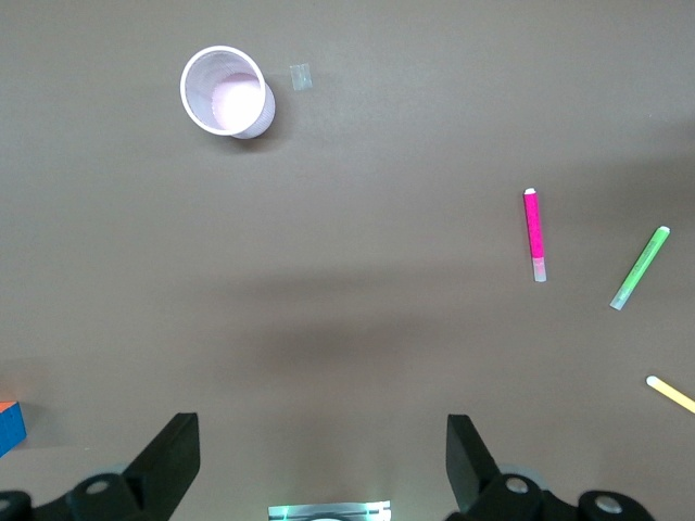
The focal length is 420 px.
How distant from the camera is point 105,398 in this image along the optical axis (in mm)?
618

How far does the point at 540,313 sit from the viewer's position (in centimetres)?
61.1

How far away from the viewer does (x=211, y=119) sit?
50.8 cm

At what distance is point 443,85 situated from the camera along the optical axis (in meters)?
0.54

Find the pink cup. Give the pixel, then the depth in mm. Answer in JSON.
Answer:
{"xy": [224, 91], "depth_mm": 532}

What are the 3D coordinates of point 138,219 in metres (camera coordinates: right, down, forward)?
(-0.286, -0.061, 0.563)

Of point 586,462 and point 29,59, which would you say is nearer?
point 29,59

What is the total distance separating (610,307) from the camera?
612mm

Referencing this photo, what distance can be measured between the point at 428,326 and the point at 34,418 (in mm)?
600

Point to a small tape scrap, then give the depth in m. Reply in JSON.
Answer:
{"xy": [301, 75], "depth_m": 0.531}

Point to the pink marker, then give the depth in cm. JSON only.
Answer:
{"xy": [535, 233], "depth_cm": 57.5}

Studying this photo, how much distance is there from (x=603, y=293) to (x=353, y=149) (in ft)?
1.36

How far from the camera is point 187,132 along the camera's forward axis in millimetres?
542

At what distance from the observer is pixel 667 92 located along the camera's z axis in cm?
54.9

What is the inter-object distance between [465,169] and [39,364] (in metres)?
0.66

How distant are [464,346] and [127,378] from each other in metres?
0.50

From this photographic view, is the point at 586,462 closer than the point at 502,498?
No

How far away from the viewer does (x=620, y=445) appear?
664 mm

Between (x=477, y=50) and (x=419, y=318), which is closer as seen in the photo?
(x=477, y=50)

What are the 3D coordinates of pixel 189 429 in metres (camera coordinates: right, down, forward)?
(-0.055, 0.056, 0.143)
